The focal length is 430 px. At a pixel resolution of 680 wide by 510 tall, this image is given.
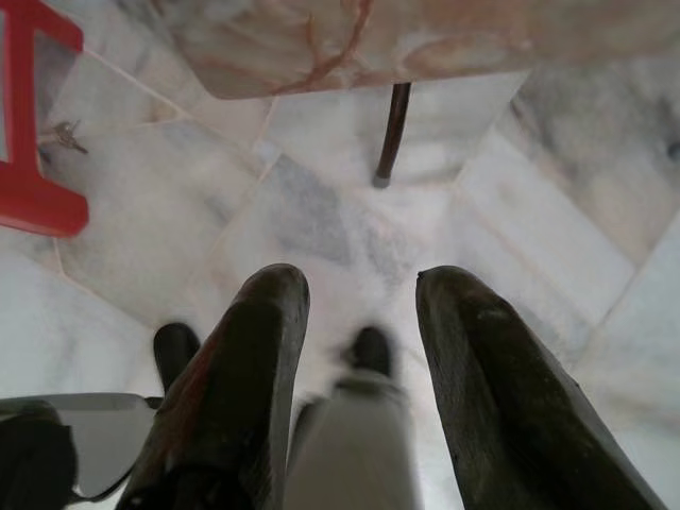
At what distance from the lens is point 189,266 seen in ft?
2.129

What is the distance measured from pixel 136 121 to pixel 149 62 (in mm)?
96

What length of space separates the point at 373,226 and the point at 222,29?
1.309 ft

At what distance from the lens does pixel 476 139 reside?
0.659 meters

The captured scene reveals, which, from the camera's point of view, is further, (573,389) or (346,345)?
(346,345)

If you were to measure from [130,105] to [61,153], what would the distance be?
5.04 inches

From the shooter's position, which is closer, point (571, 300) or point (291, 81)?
point (291, 81)

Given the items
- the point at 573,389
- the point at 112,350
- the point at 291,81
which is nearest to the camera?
the point at 573,389

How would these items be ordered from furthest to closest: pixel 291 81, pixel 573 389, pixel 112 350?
pixel 112 350 → pixel 291 81 → pixel 573 389

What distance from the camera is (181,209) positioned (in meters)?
0.654

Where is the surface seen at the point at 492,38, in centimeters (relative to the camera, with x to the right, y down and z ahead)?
(12.4, -17.0, 34.3)

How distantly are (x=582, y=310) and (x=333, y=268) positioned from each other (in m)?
0.385

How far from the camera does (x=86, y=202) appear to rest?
654mm

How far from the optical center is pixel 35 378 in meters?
0.637

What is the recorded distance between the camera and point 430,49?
34.7 centimetres

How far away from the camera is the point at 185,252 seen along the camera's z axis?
0.650 metres

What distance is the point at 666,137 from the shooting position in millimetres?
660

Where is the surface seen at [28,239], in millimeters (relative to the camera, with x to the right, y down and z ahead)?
(-470, -16, 649)

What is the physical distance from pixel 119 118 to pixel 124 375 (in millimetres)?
392

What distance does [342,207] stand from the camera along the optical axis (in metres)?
0.653

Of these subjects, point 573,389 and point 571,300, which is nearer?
point 573,389

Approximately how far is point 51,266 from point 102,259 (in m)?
0.077

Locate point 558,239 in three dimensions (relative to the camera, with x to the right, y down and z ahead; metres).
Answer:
(0.336, -0.016, 0.653)
